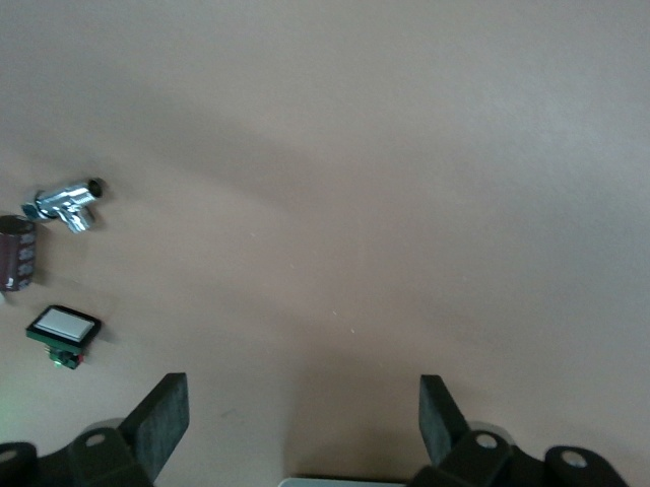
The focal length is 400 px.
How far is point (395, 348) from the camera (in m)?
0.37
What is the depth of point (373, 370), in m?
0.38
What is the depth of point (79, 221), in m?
0.31
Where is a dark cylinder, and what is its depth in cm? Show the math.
Location: (15, 255)
Endpoints: (18, 215), (18, 290)
Apparent size = 290 − 215 = 75 px
Physical size ≈ 6.6 cm
Depth = focal length × physical size / apparent size = 400 × 6.6 / 75 = 35.2 cm
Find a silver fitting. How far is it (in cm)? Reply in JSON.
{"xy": [66, 203], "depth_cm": 30.1}
